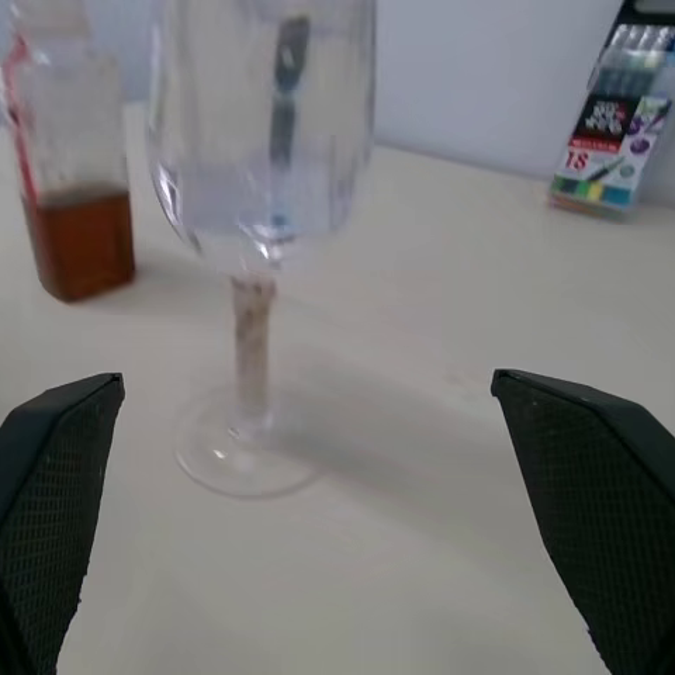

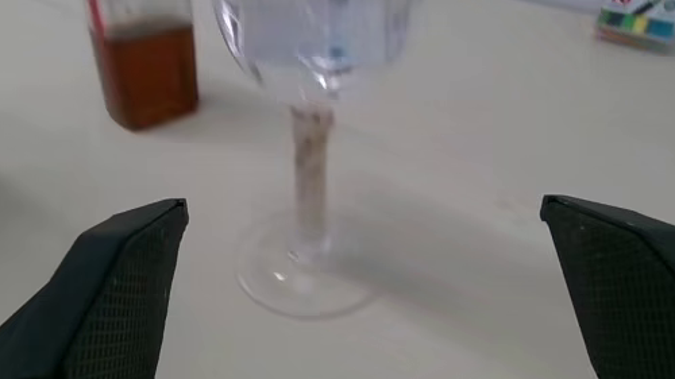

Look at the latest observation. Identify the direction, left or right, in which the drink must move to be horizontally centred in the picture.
right
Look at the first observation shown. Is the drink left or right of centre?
left
